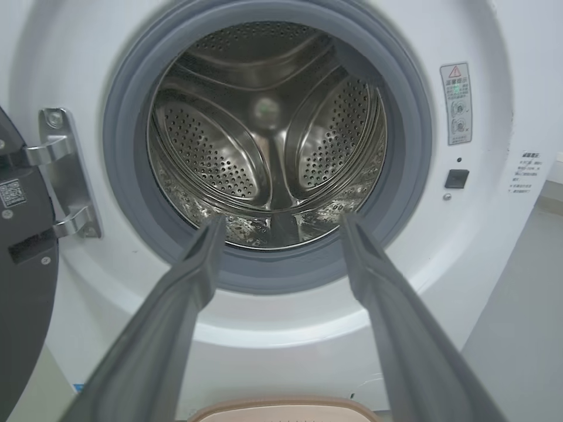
Question: how far is the drum at (267, 146) from point (430, 249) in real life
I need it in m.
Answer: 0.453m

Question: Between point (282, 53) and the drum at (267, 146), which is nearer the lens?
Answer: Point (282, 53)

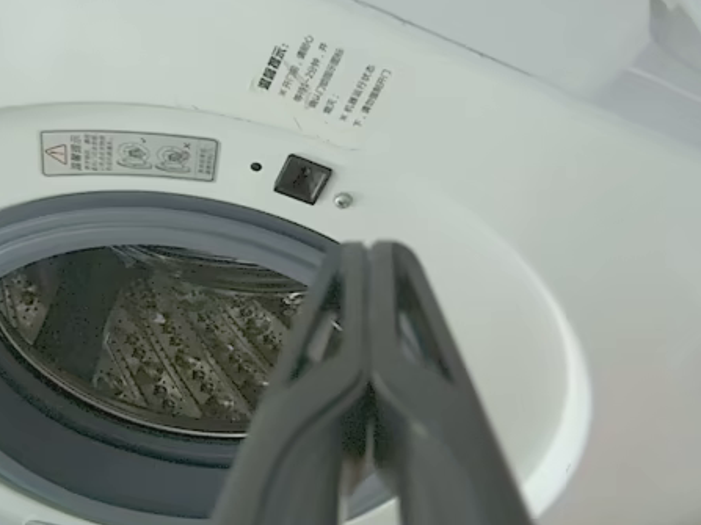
Question: how far is point (529, 85) from point (436, 86) in real life
I need it in m.
Answer: 0.038m

Question: Between point (679, 376) and point (18, 434), which is nearer the lens?
Answer: Point (679, 376)

